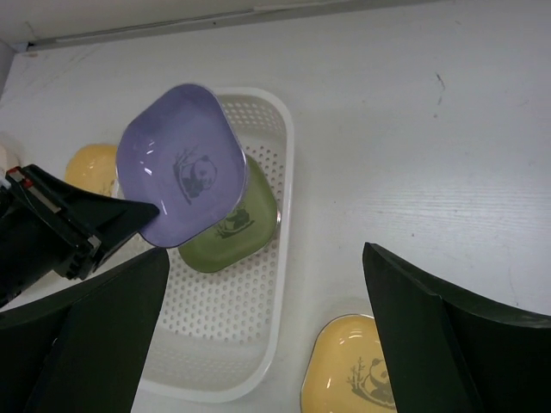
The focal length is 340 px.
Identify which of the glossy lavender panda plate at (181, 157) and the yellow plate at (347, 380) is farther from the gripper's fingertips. yellow plate
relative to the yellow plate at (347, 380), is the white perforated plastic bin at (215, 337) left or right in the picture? left
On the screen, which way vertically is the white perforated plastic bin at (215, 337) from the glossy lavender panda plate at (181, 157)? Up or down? down
